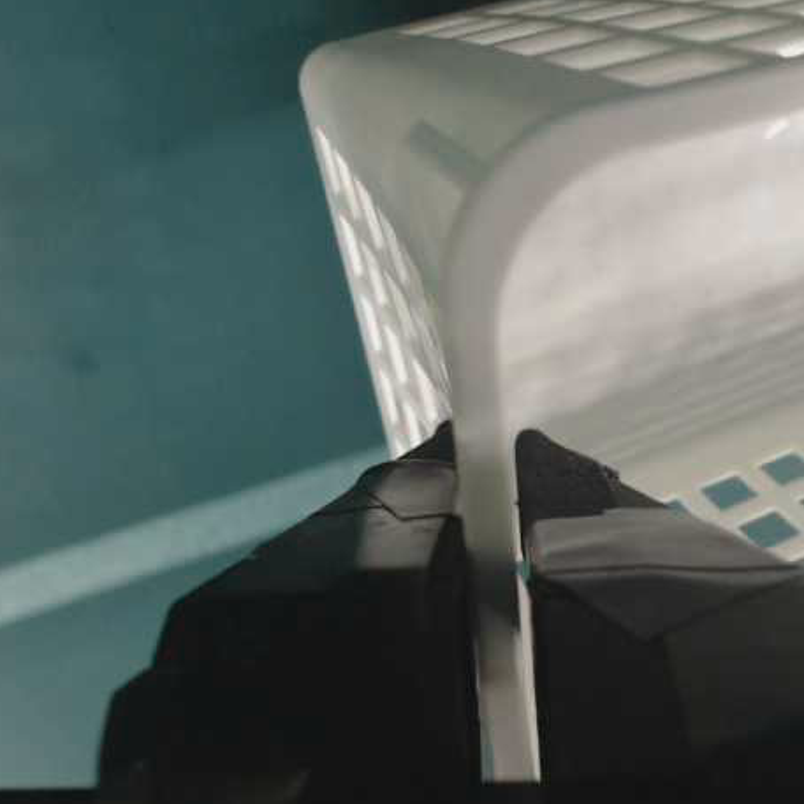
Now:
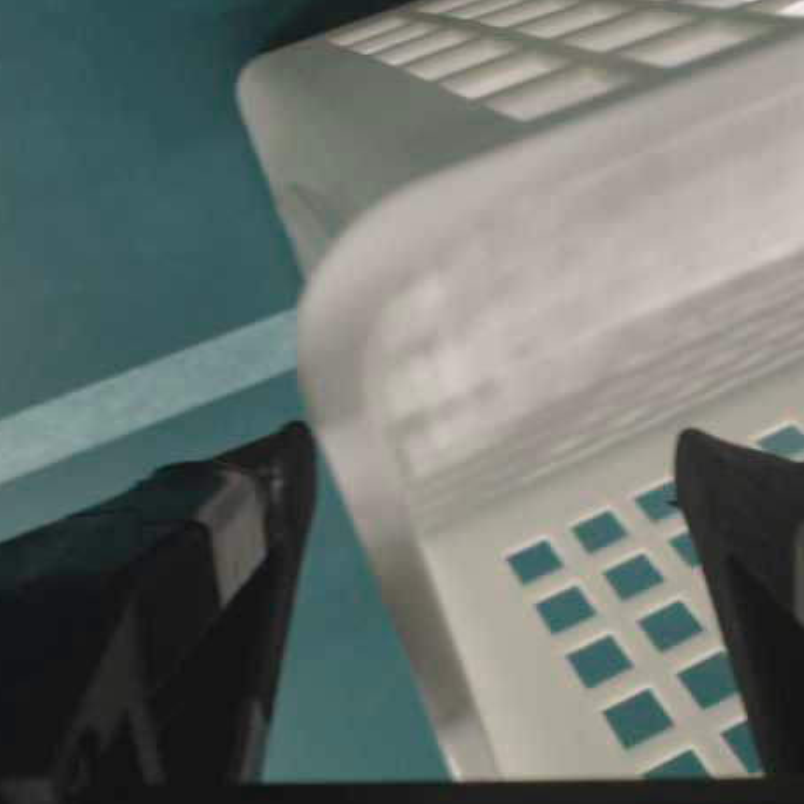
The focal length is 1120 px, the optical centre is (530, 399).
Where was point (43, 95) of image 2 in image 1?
[154, 281]
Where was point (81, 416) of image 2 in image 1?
[148, 543]
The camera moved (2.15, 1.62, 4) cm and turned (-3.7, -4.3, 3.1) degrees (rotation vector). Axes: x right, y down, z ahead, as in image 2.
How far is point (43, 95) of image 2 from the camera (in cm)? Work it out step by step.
Match in image 1: (154, 281)
Lens distortion: small
With the camera's turn undone = (154, 281) rotated by (3.7, 4.3, -3.1) degrees = (235, 229)
Parallax in x = 235 - 43 = 192 px
Pixels from centre = 235 - 530 = -295 px
Depth = (focal length * move right - pixels from centre * move ahead) / parallax = (1120 * 2.15 - (-295) * 4) / 192 = (2408 - (-1180)) / 192 = 3588 / 192 = 18.7 cm
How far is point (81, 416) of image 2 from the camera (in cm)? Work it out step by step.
Match in image 1: (148, 543)
Lens distortion: small
With the camera's turn undone = (148, 543) rotated by (3.7, 4.3, -3.1) degrees = (248, 485)
Parallax in x = 248 - 81 = 167 px
Pixels from centre = 248 - 530 = -282 px
Depth = (focal length * move right - pixels from centre * move ahead) / parallax = (1120 * 2.15 - (-282) * 4) / 167 = (2408 - (-1128)) / 167 = 3536 / 167 = 21.2 cm
